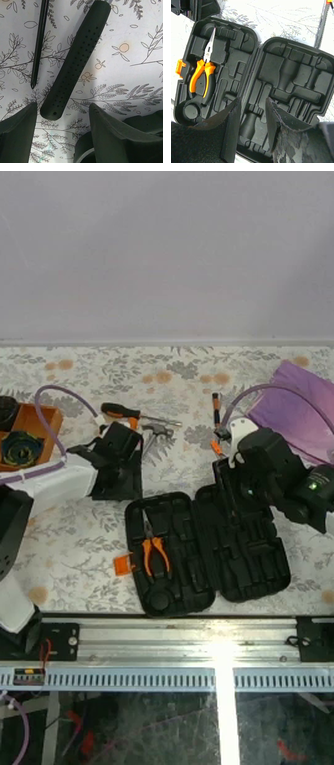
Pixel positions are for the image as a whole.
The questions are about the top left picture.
(1) At what distance from the camera does pixel [54, 19] appear?
Solution: Around 12.2 centimetres.
(2) Depth estimate for the thin screwdriver shaft at pixel [41, 38], please.
Solution: The thin screwdriver shaft at pixel [41, 38] sits about 12.1 centimetres away.
(3) i need the depth for the case at pixel [159, 122]
Solution: 14.6 centimetres from the camera.
(4) Quick one: depth of pixel [47, 90]?
Solution: 14.2 centimetres or so.
(5) What's the camera depth reading for pixel [122, 144]?
Solution: It's roughly 6.4 centimetres from the lens.
